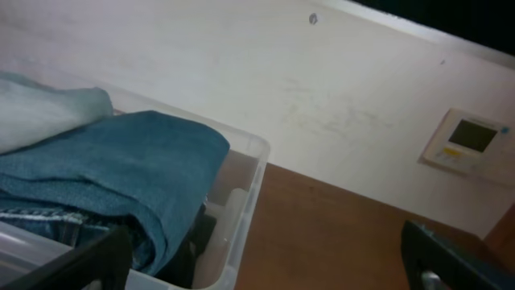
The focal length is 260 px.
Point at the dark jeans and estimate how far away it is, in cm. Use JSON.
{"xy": [138, 177], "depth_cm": 20.2}
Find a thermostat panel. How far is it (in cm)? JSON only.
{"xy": [468, 139], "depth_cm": 57.2}
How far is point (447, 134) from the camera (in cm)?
57.4
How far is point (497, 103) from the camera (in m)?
0.543
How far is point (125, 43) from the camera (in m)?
0.598
